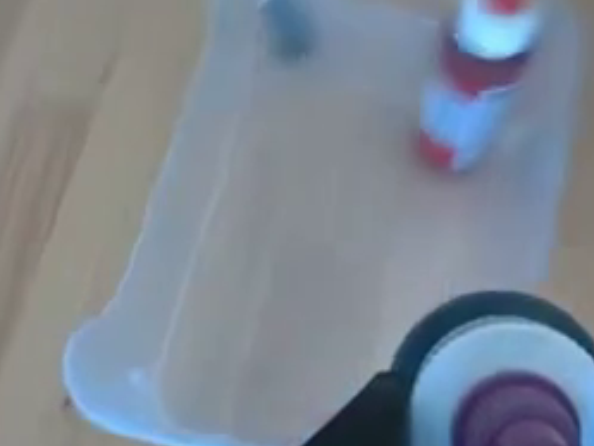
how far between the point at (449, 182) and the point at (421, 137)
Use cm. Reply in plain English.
It comes to 2.5 centimetres.
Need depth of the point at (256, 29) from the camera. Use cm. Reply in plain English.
Estimated at 37.9 centimetres.
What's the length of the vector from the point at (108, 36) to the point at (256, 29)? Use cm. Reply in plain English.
Roughly 6.7 centimetres in a straight line.
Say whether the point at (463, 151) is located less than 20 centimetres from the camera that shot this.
No
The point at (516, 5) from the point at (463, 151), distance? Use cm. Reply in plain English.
I'd say 8.0 centimetres.
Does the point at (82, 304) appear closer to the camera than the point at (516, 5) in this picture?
No
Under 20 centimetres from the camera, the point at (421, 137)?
No
